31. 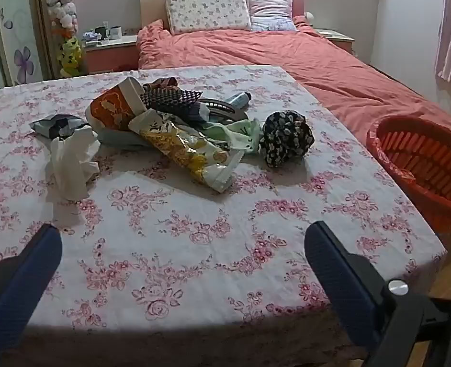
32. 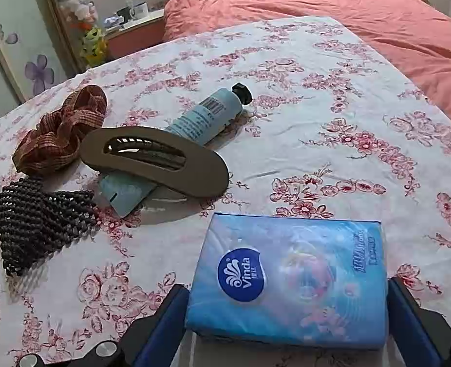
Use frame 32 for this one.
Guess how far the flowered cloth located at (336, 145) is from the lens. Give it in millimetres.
Maybe 170 mm.

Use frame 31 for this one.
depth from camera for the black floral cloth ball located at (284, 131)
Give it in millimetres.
It's about 345 mm away.

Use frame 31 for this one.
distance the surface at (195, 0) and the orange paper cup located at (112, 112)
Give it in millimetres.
approx 2058 mm

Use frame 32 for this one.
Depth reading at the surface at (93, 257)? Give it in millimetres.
I'd say 154 mm.

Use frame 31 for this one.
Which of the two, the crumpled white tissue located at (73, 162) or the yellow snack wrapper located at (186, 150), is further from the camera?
The yellow snack wrapper is farther.

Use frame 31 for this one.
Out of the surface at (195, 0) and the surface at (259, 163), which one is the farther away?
Farther: the surface at (195, 0)

